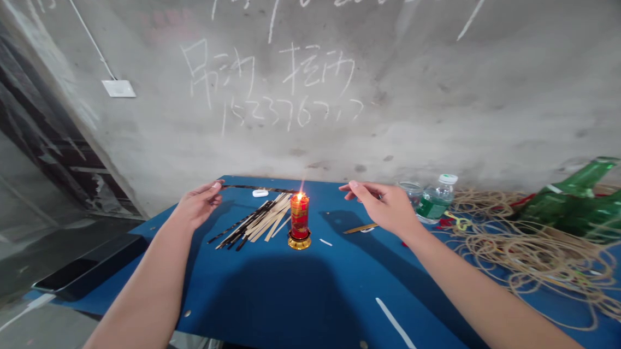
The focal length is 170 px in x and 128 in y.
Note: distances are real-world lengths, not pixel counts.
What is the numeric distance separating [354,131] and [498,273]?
596 millimetres

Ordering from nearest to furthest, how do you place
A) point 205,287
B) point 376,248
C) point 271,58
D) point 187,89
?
point 205,287 < point 376,248 < point 271,58 < point 187,89

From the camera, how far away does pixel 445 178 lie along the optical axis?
1.401 ft

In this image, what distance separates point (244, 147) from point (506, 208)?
908 mm

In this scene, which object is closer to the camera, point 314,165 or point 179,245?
point 179,245

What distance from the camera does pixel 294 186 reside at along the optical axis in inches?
27.76

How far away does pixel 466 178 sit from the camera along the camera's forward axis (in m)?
0.715

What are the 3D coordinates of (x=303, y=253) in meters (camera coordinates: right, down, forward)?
(-0.016, 0.233, 0.380)

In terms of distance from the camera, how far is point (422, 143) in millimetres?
646

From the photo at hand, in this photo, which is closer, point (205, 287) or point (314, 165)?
point (205, 287)

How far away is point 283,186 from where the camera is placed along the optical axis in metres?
0.707

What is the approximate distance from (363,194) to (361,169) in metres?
0.482

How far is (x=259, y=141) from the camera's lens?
716mm

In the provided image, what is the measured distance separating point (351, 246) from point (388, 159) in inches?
18.55

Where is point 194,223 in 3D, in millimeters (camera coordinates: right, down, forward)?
(-238, 133, 343)

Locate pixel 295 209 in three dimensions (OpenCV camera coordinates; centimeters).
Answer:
(-3.0, 9.3, 33.7)

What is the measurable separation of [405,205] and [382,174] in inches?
19.80

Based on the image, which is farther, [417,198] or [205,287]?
[417,198]

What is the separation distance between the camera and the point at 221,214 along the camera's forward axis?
1.623ft

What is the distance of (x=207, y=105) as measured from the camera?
643 mm

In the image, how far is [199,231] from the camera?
43.2cm

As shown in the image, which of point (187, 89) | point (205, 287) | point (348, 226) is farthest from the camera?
point (187, 89)

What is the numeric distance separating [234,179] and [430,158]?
82.1 cm
